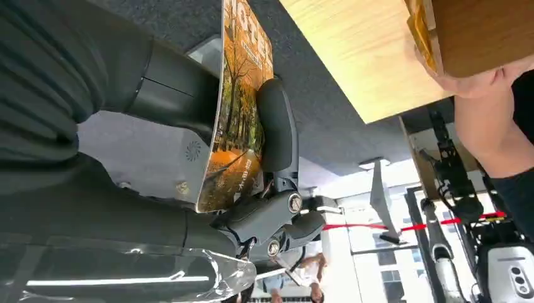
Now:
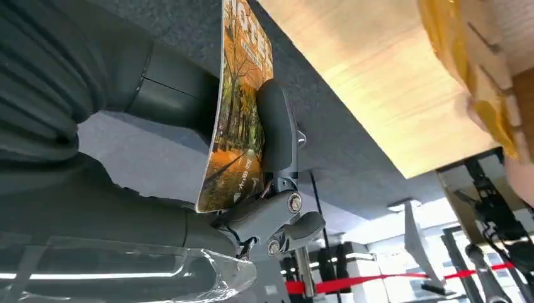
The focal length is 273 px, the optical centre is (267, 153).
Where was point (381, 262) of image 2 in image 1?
[348, 216]
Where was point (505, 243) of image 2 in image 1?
[455, 199]
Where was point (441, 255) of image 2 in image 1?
[402, 212]
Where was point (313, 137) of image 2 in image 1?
[291, 89]
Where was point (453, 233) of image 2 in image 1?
[415, 193]
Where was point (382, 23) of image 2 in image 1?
out of view
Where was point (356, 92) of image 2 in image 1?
[311, 15]
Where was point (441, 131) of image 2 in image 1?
[398, 72]
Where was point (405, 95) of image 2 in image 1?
[362, 25]
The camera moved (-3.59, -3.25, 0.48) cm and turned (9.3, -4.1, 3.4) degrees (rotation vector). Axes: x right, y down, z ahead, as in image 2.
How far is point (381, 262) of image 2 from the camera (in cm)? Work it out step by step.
In image 1: (348, 216)
Lens distortion: small
Without the rotation = (348, 216) rotated by (-9.3, 4.1, -3.4) degrees = (380, 261)
Parallax in x = 380 - 381 = -1 px, too small to triangulate
Depth by eye ~ 504.0 cm
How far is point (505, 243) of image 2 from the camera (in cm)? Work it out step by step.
In image 1: (455, 199)
Lens distortion: small
Without the rotation = (455, 199) rotated by (-9.3, 4.1, -3.4) degrees = (498, 237)
Parallax in x = 498 - 505 = -7 px, too small to triangulate
Depth by eye ~ 137.9 cm
